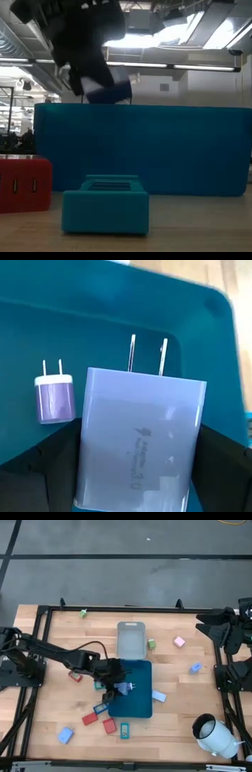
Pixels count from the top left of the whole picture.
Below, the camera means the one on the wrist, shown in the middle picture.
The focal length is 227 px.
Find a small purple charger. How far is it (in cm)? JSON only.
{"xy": [54, 397], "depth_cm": 17.3}
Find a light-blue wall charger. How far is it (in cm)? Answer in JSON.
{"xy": [140, 434], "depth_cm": 8.3}
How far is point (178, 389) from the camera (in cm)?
8.2
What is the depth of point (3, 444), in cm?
18.1
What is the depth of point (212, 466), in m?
0.076
